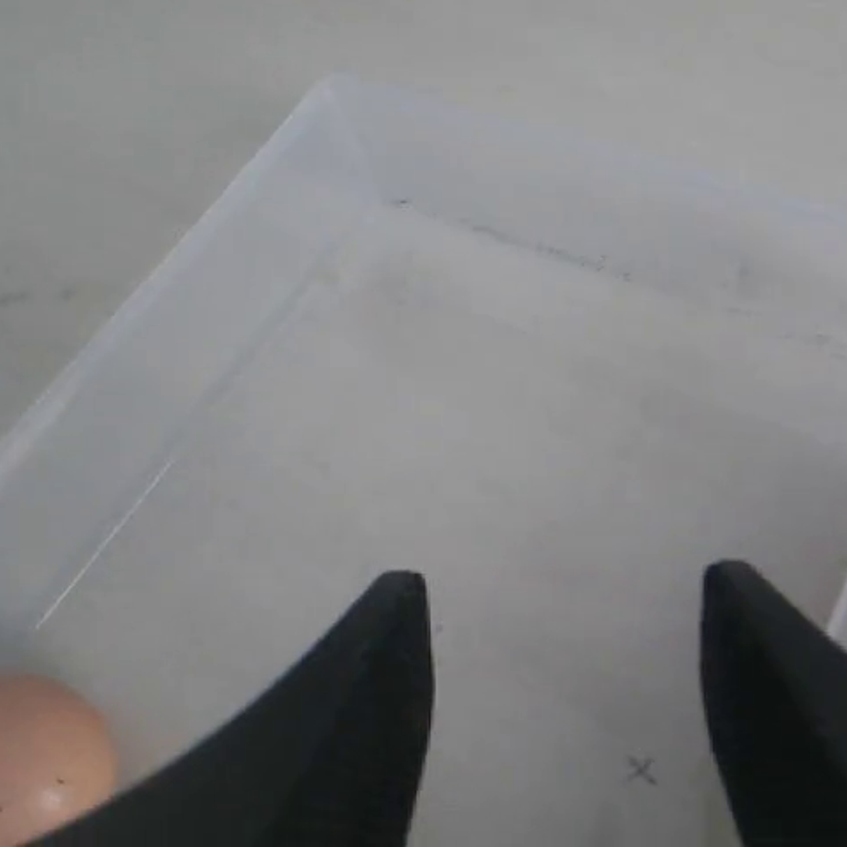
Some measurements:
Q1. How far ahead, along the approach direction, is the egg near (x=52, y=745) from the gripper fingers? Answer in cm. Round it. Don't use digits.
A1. Ten centimetres.

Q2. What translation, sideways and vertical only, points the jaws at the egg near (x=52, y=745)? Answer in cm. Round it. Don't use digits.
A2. Fourteen centimetres left; ten centimetres down.

